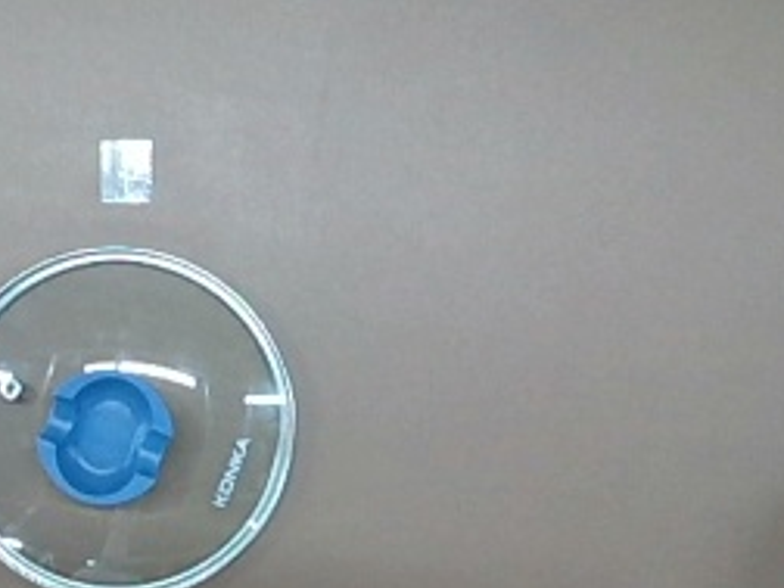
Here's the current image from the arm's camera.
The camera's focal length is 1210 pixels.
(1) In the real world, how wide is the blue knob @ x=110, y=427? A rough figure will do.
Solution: Around 5cm across.
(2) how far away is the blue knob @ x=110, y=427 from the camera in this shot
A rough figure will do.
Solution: 54cm from the camera.
